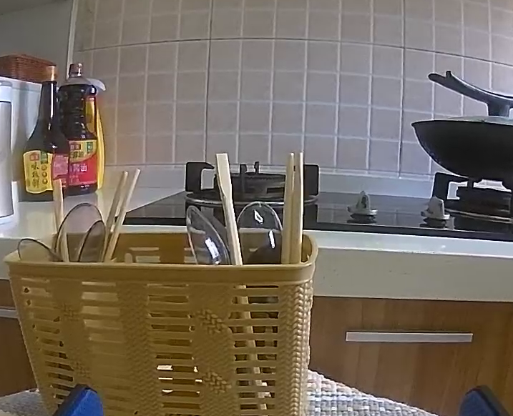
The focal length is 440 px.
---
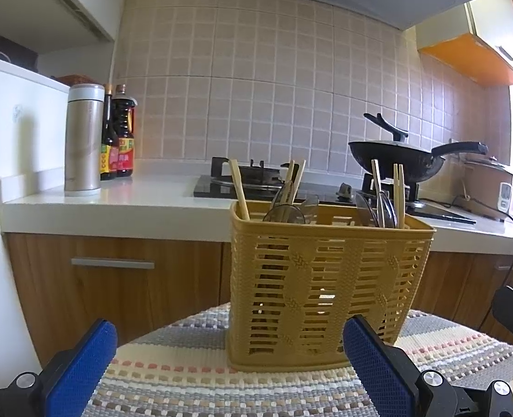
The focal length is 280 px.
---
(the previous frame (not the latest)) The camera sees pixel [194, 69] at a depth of 98.9 centimetres.
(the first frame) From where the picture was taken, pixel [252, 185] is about 69.0 centimetres away.
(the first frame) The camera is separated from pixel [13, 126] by 79.0 centimetres.
